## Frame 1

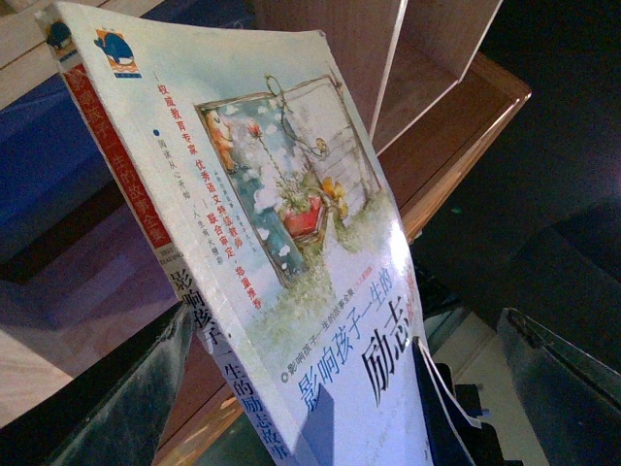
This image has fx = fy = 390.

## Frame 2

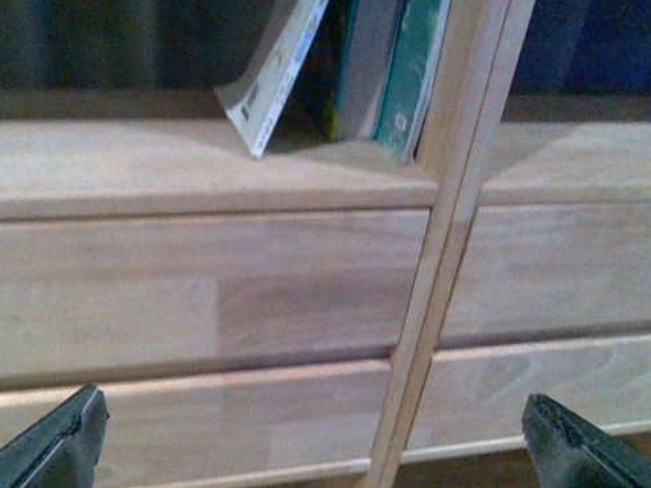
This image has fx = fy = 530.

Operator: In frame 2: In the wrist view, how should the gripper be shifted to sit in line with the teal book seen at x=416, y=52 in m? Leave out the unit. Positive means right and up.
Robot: [0.099, 0.034]
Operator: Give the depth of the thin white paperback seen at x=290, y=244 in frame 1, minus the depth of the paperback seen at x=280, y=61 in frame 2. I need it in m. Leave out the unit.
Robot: -0.249
